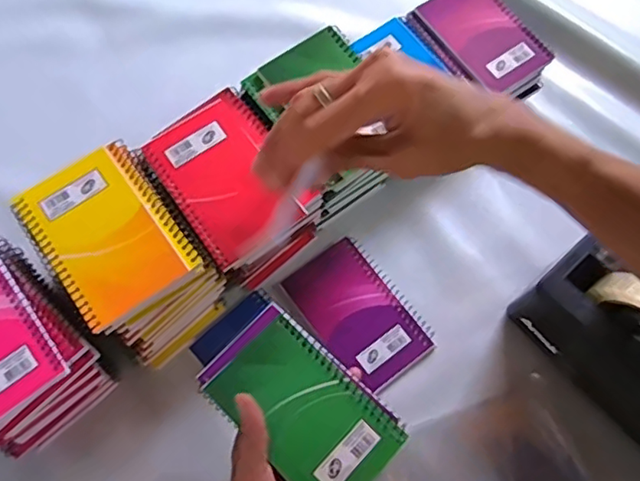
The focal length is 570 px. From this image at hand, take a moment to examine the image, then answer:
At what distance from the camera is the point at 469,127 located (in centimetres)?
29.0

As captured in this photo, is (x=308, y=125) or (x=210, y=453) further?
(x=210, y=453)

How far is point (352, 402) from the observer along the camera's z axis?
0.415m

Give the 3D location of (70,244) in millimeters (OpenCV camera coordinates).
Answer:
(-190, 3, 435)

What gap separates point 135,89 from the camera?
0.614 metres

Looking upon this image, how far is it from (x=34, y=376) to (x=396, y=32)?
44.9 centimetres

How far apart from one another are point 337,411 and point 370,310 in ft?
0.456

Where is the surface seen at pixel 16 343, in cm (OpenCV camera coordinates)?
(-21.8, 7.4, 41.0)

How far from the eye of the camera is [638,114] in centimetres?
61.9

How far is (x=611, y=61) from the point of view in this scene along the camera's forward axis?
0.633m

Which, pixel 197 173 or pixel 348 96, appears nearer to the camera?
pixel 348 96

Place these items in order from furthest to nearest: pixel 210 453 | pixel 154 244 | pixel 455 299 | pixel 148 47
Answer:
pixel 148 47
pixel 455 299
pixel 210 453
pixel 154 244

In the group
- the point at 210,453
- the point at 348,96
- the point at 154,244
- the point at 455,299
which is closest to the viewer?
the point at 348,96

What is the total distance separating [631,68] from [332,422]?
1.684 ft

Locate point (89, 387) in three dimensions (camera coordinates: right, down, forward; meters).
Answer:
(-0.192, 0.123, 0.476)

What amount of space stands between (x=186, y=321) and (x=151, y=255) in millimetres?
92

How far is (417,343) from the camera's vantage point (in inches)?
20.60

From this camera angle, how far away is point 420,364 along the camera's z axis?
52.0 centimetres

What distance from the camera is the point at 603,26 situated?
643mm

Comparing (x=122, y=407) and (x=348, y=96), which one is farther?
(x=122, y=407)

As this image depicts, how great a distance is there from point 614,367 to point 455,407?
136mm

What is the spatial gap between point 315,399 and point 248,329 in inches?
2.93

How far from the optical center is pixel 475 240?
22.16 inches
